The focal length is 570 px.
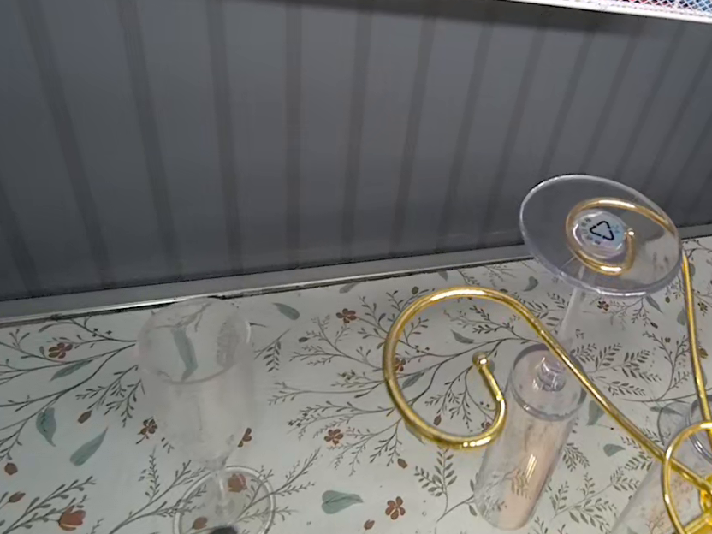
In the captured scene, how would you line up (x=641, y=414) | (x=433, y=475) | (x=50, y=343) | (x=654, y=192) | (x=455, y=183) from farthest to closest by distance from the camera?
(x=654, y=192) > (x=455, y=183) > (x=50, y=343) > (x=641, y=414) > (x=433, y=475)

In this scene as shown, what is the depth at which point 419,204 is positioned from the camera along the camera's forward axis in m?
0.664

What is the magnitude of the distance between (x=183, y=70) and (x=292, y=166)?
12.6 cm

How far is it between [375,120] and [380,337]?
0.206 m

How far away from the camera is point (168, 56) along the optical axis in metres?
0.507

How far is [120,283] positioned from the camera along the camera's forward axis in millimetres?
671

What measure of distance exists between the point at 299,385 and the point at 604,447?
0.297m

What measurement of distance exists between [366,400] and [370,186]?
20.7 cm

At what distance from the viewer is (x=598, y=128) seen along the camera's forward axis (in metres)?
0.625

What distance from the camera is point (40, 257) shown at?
2.073 feet

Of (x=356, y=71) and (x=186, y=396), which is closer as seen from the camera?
(x=186, y=396)

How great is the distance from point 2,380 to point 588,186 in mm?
515

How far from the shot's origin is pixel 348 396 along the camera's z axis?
0.570 meters

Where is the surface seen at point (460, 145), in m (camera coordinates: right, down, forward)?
(0.114, -0.123, 0.611)

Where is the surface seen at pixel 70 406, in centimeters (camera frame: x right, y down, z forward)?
(-21.6, 10.3, 56.3)

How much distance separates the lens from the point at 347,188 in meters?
0.632

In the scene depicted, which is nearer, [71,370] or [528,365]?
[528,365]

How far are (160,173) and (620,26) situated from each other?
0.459 m

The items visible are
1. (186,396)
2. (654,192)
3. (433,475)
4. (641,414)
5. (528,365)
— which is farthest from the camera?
(654,192)

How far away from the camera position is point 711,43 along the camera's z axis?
55.9cm

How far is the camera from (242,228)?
64.6 cm

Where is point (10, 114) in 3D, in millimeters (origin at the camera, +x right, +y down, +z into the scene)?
(-247, -111, 526)

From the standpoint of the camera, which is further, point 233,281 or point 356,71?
point 233,281
